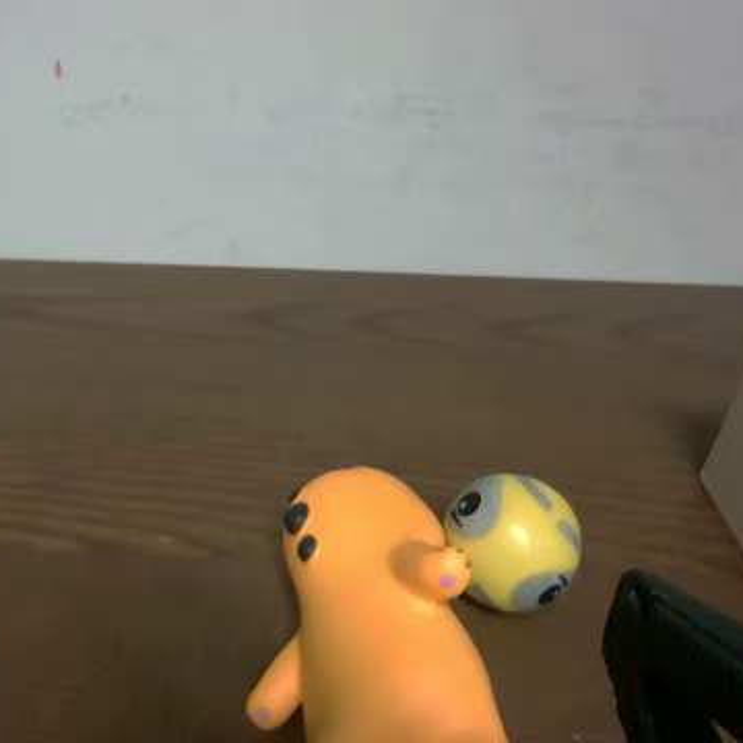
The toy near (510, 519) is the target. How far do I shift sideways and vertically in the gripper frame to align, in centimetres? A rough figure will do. right by 10, down by 11
